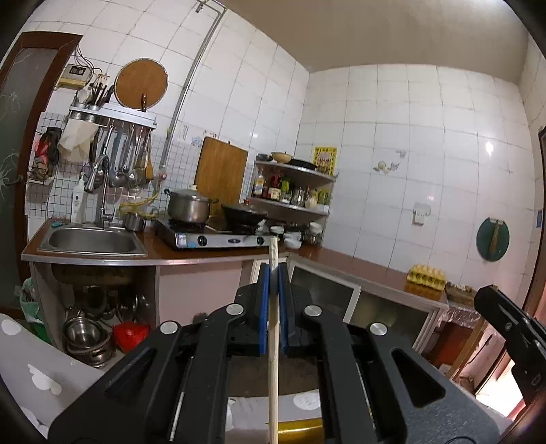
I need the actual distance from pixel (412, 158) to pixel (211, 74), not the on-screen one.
Around 173 cm.
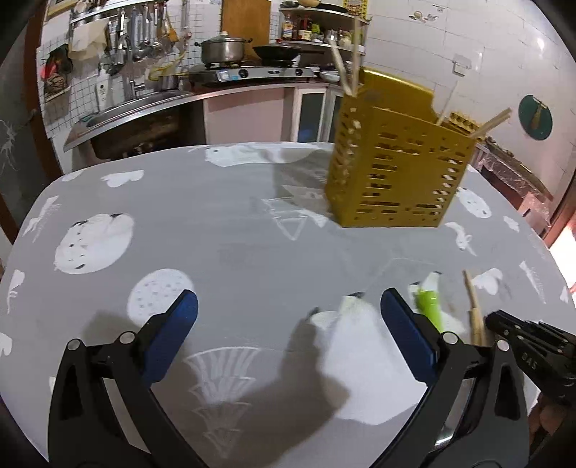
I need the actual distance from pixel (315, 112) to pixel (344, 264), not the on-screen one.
Around 143 cm.
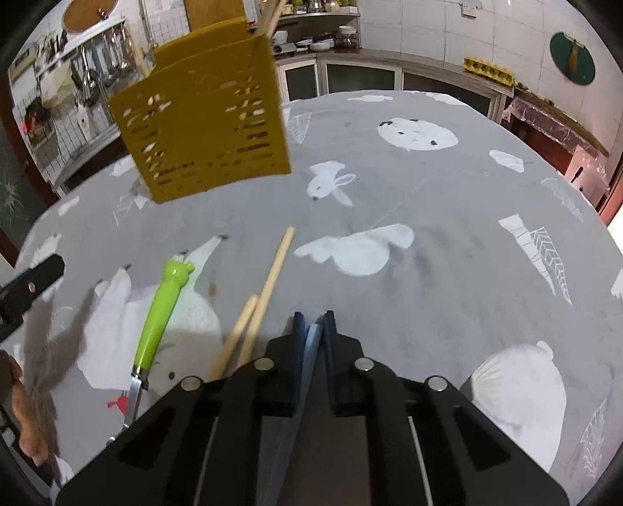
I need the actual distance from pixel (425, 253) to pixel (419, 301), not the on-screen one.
Around 4 cm.
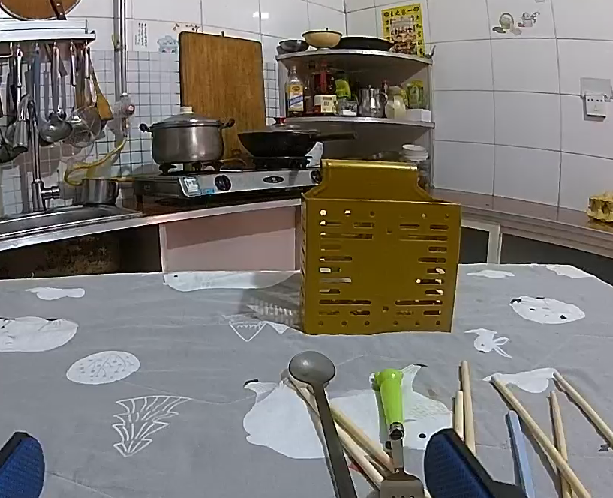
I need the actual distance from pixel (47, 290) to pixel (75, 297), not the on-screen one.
Around 5 cm.
